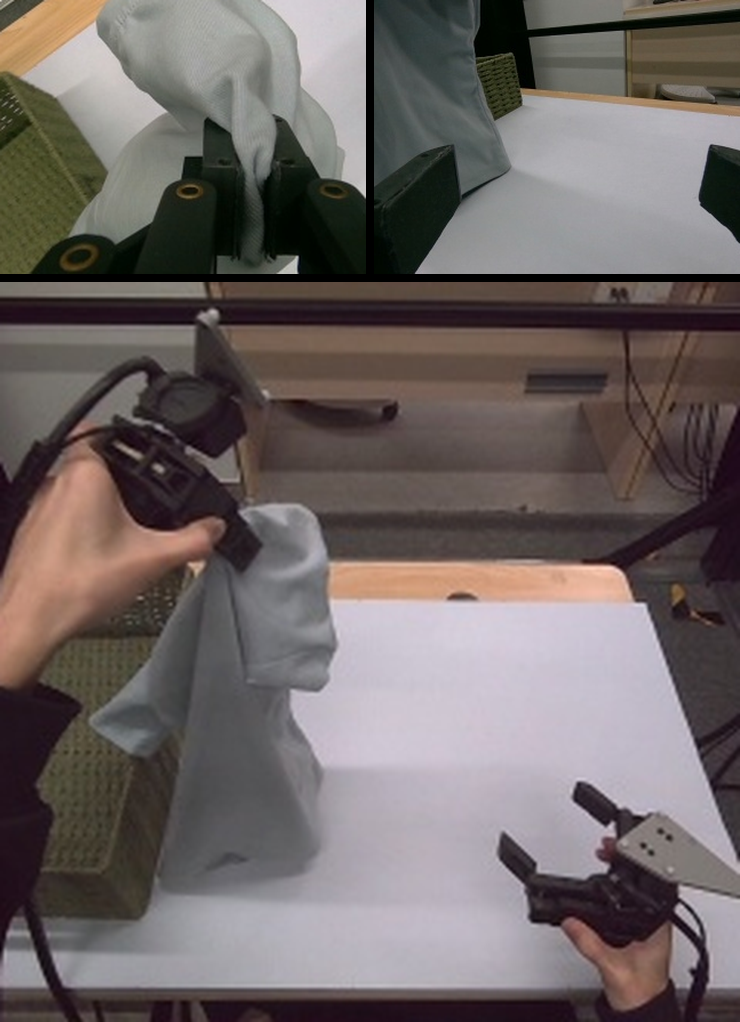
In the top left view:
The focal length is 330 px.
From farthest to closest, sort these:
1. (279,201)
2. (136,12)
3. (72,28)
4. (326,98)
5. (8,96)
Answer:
(72,28), (326,98), (8,96), (136,12), (279,201)

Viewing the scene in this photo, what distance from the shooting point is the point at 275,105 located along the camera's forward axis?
12.5 centimetres

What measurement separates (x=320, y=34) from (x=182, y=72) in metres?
0.43

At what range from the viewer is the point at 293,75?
0.418 feet

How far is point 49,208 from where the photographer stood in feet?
1.51

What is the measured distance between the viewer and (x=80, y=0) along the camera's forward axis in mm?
521

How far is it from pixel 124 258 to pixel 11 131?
0.46 metres

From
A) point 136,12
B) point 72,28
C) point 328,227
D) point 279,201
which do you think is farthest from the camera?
point 72,28

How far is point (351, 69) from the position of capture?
1.467 feet

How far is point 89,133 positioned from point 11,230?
16.1 centimetres

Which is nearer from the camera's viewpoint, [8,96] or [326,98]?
[8,96]

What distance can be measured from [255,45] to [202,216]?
0.06 m

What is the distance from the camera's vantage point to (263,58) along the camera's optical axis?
0.11 meters

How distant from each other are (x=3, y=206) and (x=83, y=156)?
0.14 metres

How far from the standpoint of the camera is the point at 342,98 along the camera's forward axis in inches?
17.46

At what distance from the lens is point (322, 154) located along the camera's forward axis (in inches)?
6.15

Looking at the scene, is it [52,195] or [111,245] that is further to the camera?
[52,195]

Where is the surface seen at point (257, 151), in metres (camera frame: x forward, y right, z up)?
(0.087, 0.020, -0.004)

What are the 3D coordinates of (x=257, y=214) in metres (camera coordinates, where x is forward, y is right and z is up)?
(0.087, 0.020, -0.020)

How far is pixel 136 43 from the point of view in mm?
119

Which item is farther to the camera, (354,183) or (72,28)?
(72,28)

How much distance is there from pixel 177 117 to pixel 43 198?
1.260 feet

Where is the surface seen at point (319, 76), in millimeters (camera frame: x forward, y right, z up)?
(451, 193, 85)
